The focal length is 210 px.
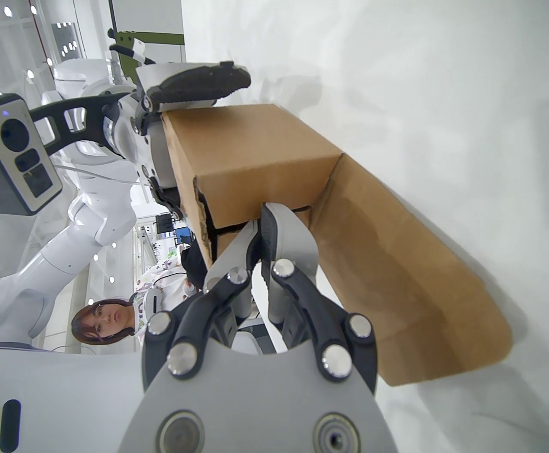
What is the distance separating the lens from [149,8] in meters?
1.01

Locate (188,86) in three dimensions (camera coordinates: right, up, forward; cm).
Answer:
(-4.1, 6.6, 10.1)

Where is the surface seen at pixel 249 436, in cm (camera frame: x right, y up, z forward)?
(-0.5, -5.0, 4.2)

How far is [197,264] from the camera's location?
2.084 feet

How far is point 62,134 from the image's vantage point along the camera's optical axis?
0.15m

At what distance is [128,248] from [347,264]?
687.4 cm

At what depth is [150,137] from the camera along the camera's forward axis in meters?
0.14

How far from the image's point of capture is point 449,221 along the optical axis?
0.07 metres

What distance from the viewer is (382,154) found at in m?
0.09

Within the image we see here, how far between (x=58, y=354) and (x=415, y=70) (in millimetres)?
600

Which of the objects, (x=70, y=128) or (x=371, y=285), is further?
(x=70, y=128)

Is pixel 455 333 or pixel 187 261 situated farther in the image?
pixel 187 261

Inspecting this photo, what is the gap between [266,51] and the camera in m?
0.15

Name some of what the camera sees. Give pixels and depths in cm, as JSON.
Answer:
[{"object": "carton", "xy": [254, 159], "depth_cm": 9.8}]

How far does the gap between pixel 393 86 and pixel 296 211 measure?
0.255 ft

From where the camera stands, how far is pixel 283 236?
92mm

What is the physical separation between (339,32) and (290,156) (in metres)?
0.06

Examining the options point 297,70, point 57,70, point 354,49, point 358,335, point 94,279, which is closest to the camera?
point 358,335
